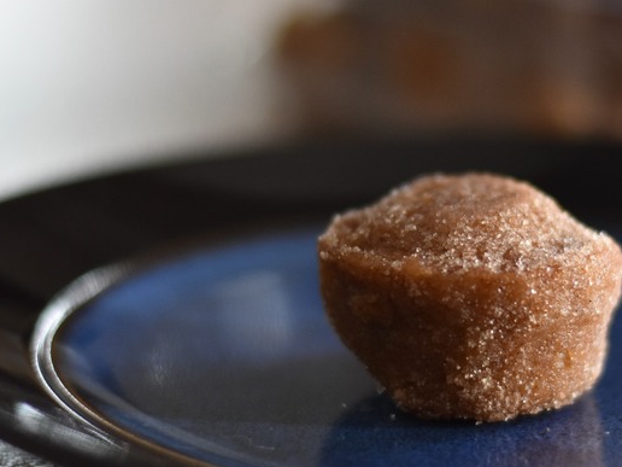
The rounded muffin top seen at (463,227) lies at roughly twenty-six centimetres from the camera.
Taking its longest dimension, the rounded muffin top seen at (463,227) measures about four centimetres.
